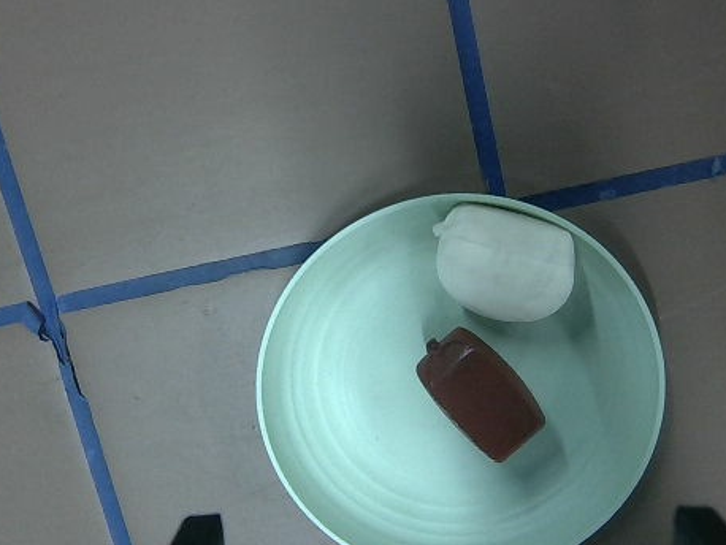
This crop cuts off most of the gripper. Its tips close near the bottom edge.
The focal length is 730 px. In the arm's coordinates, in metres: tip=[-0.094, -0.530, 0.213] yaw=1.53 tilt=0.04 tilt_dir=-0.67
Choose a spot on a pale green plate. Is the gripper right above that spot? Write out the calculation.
Pale green plate: at (362, 447)
Going straight down, the gripper lands at: (425, 318)
Gap right in the picture ≈ -0.034 m
Gap up in the picture ≈ -0.069 m
Picture right, in the arm's axes = (cos(yaw), sin(yaw)) = (cos(1.53), sin(1.53)) = (0.041, 0.999)
Picture up, in the arm's axes = (-sin(yaw), cos(yaw)) = (-0.999, 0.041)
Move = gap right × picture right + gap up × picture up = -0.034 × (0.041, 0.999) + (-0.069) × (-0.999, 0.041) = (0.068, -0.037) m
New position = tip + move = (-0.094, -0.530) + (0.068, -0.037) = (-0.026, -0.567) m
Length of the move = √(0.068² + (-0.037)²) = 0.077 m
Lined up (within 0.02 m)? 0.077 ≥ 0.02, so no
